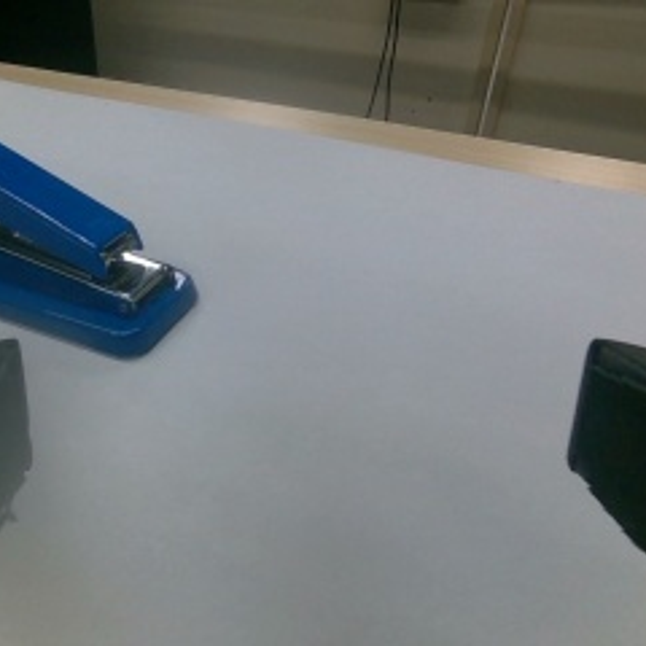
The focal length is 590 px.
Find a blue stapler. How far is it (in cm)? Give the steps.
Location: (20, 248)
Opposite edges: (5, 317), (57, 179)
Size in pixels = √((57 − 5)² + (317 − 179)²) = 147 px
Physical size ≈ 5.8 cm
Depth = focal length × physical size ÷ size in pixels = 590 × 5.8 ÷ 147 = 23.3 cm
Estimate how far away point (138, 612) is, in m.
0.14
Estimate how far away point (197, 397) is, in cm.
20.1
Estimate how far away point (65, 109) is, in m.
0.43
